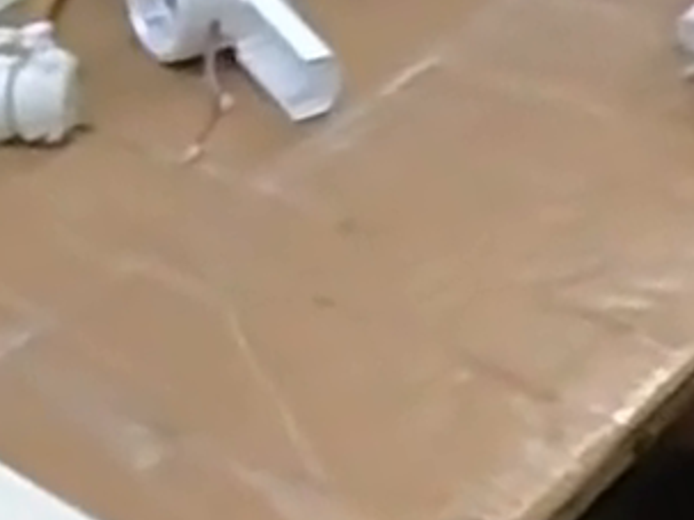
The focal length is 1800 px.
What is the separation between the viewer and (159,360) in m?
0.648

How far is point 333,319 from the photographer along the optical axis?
2.203ft

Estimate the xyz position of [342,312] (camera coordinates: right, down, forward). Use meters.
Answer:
(-0.002, 0.019, 0.674)

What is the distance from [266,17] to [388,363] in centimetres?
20.7

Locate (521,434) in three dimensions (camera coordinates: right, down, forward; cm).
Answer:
(5.8, 5.9, 62.2)

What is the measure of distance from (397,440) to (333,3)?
0.314 metres

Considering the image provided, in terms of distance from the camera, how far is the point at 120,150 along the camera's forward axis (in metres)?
0.760

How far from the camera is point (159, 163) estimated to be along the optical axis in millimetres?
753

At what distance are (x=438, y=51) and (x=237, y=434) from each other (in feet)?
0.938

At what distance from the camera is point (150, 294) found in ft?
2.218

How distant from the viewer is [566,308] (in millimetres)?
688

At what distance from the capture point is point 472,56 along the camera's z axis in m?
0.840

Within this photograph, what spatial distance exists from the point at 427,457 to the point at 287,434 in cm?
4.8

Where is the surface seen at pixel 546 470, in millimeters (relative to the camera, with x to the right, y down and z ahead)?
(64, 69, 605)

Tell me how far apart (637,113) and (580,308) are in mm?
150

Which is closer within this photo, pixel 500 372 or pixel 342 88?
pixel 500 372

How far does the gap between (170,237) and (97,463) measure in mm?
133

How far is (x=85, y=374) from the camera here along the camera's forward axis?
0.637 metres

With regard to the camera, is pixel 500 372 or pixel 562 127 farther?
pixel 562 127

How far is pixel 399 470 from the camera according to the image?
603mm
